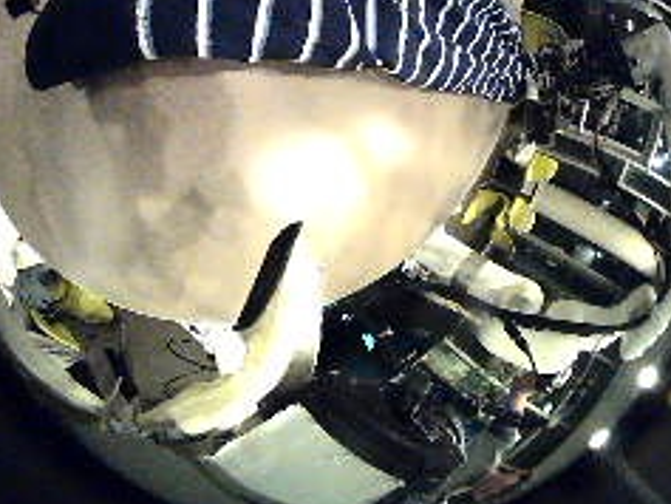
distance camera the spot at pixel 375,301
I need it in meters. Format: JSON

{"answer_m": 0.573}

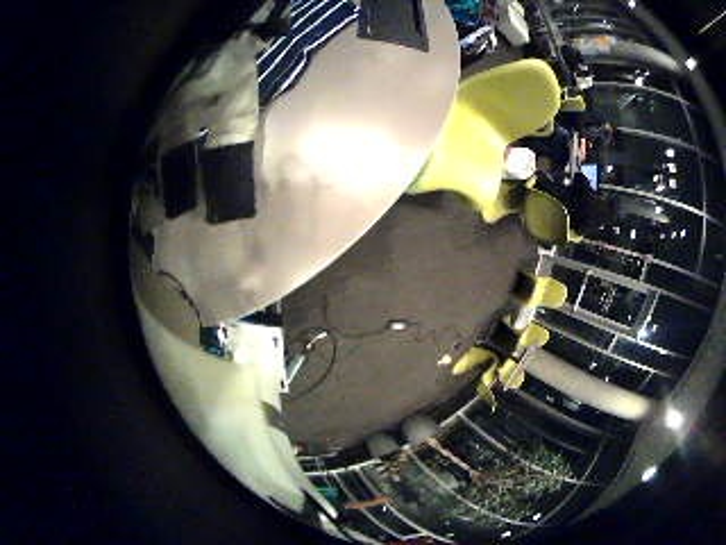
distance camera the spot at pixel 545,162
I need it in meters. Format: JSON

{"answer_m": 1.878}

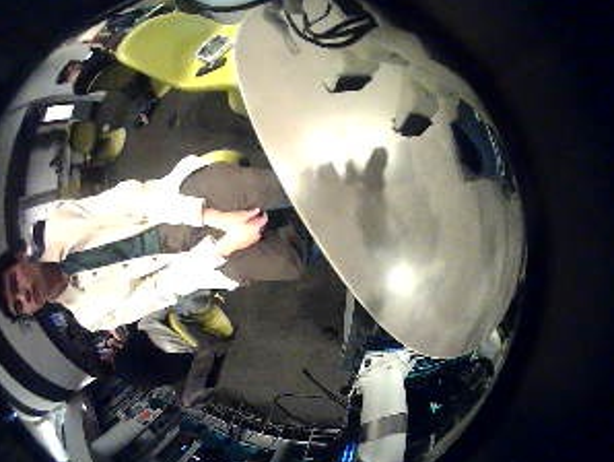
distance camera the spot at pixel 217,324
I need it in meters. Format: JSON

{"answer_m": 1.042}

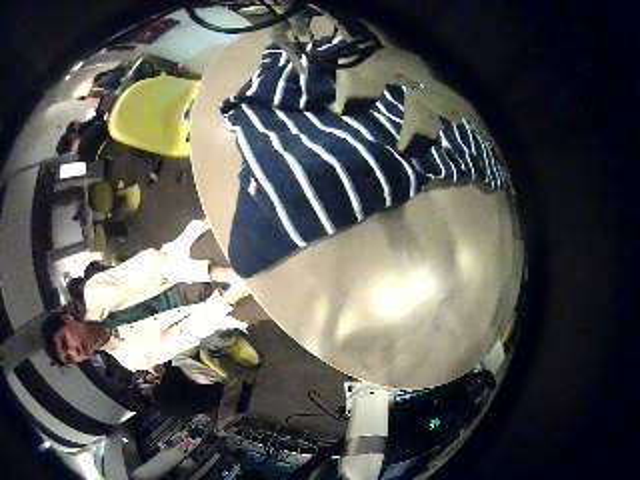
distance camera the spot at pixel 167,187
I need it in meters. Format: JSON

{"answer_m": 1.425}

